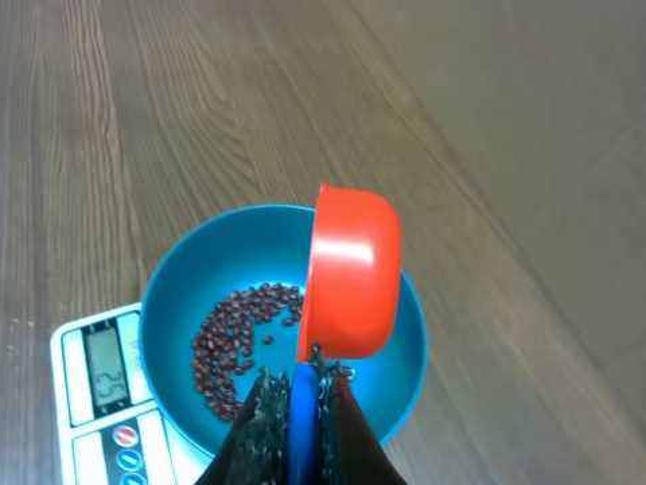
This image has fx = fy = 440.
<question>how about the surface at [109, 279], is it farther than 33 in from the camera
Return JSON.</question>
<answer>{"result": false}</answer>
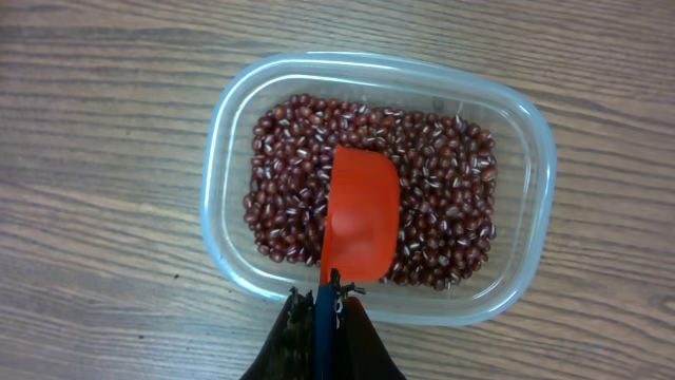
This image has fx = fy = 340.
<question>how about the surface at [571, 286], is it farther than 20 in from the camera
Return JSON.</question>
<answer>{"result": false}</answer>
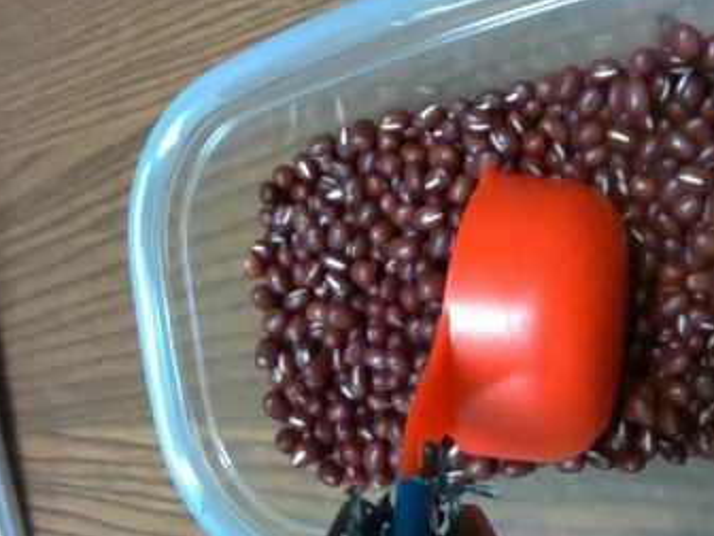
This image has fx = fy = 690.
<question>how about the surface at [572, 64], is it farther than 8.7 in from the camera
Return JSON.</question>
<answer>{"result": false}</answer>
